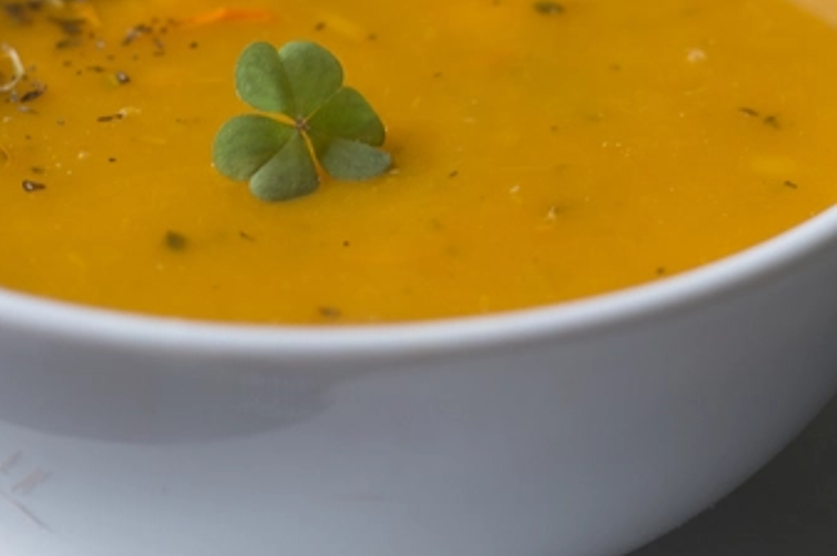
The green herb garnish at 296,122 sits 320 mm from the camera.
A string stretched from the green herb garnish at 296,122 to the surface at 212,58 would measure 30 mm.
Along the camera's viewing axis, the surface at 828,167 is 330 mm out.
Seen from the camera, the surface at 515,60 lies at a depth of 346 mm.
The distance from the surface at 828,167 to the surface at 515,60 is 40 mm.
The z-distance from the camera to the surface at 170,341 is 269 mm.
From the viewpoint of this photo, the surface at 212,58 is 347 mm away.
